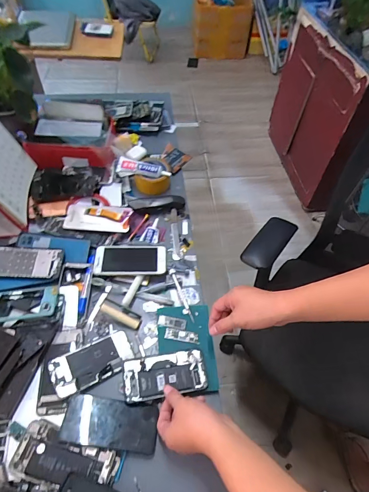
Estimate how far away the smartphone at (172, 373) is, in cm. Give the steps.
Edge pixels: (123, 383), (205, 370)
Physical span parallel to the image plane ≈ 15.0 cm
Span in pixels = √((205 − 123)² + (383 − 370)²) = 83 px
Focal length ≈ 310 px
Depth = focal length × physical span / span in pixels = 310 × 15.0 / 83 = 56.0 cm
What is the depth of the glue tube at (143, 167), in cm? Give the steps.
Edge pixels: (116, 163), (170, 176)
Physical span parallel to the image plane ≈ 14.6 cm
Span in pixels = √((170 − 116)² + (176 − 163)²) = 56 px
Depth = focal length × physical span / span in pixels = 310 × 14.6 / 56 = 80.8 cm
